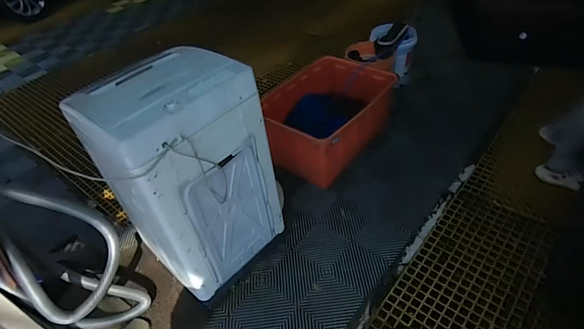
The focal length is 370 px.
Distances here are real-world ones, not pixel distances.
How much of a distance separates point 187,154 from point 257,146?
300 millimetres

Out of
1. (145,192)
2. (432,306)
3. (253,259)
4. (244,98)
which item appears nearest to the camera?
(145,192)

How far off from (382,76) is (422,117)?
0.324m

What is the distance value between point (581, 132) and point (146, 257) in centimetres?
201.0

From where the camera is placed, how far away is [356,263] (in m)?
1.595

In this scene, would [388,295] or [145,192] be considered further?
[388,295]

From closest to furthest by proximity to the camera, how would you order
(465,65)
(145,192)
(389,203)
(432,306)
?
(145,192) < (432,306) < (389,203) < (465,65)

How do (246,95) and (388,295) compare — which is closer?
(246,95)

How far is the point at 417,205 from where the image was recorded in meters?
1.817

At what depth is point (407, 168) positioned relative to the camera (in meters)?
2.051

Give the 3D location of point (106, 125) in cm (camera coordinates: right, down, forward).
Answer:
(-50.3, -10.6, 101.2)

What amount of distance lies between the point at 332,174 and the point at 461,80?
897 mm

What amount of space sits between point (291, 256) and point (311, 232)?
0.152m

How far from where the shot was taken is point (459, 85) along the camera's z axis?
205.8 cm

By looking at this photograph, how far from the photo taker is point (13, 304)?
1059 mm

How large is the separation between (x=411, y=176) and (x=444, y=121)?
392 millimetres

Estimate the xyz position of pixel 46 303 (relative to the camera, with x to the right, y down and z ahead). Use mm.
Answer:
(-712, 403, 1081)

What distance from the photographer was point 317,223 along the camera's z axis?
5.843ft

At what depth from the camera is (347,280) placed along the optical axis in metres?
1.551

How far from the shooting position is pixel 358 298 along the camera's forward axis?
149.8 cm

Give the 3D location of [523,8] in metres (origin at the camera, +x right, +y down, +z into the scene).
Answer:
(1.103, -0.744, 1.773)

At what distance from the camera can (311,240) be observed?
170.9 centimetres

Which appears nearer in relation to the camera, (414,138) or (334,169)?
(334,169)
